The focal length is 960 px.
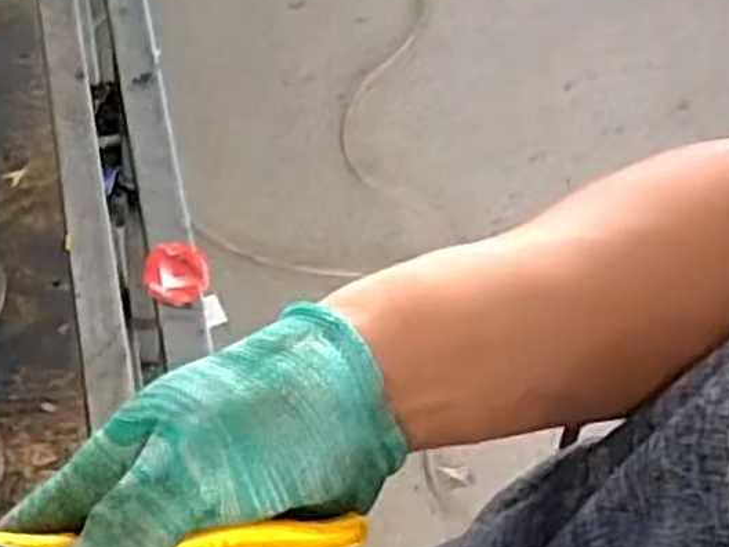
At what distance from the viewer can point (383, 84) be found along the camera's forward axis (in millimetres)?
1867

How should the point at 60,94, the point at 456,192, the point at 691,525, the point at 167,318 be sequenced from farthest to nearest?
the point at 456,192 → the point at 60,94 → the point at 167,318 → the point at 691,525

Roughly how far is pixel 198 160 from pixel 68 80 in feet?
2.735

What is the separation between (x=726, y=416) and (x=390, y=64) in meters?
1.684

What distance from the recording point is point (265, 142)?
171.5cm

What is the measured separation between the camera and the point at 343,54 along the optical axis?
73.71 inches

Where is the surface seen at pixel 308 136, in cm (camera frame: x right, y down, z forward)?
(-10.6, -25.2, 176.7)

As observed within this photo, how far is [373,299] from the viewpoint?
0.340 metres

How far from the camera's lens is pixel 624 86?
6.474 ft

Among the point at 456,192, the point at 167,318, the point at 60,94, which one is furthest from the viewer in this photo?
the point at 456,192

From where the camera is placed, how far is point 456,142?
1.851 metres

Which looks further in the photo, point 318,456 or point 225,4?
point 225,4

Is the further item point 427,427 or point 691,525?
point 427,427

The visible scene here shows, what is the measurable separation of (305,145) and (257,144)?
96 mm

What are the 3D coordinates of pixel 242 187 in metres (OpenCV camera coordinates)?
(-0.212, -0.149, 1.646)

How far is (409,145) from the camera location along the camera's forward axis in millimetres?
1828

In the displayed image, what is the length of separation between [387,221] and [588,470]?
1.373 metres

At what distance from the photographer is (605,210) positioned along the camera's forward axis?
0.409 meters

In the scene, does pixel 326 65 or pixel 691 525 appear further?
pixel 326 65

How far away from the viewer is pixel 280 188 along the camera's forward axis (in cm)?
168.7

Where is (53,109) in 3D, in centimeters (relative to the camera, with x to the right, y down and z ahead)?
(-26.0, -13.8, 77.2)

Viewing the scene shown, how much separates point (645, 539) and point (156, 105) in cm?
61.4

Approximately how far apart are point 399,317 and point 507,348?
47mm
